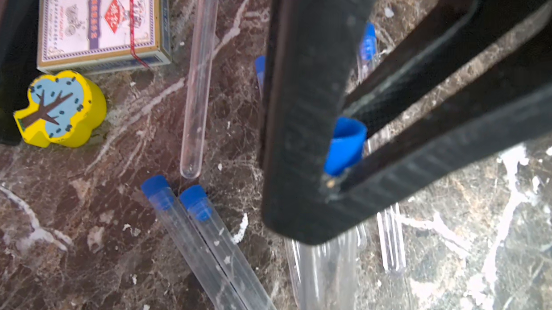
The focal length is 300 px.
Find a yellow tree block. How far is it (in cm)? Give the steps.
Position in the image: (66, 111)
Edges: (41, 146), (82, 75)
Span in the image = sqrt((82 - 41)**2 + (146 - 75)**2) = 82 px
Real span ~ 5.7 cm
Distance from the camera = focal length * real span / span in the image = 300 * 5.7 / 82 = 20.9 cm
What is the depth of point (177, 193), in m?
0.213
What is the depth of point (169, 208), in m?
0.205
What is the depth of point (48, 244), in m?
0.210
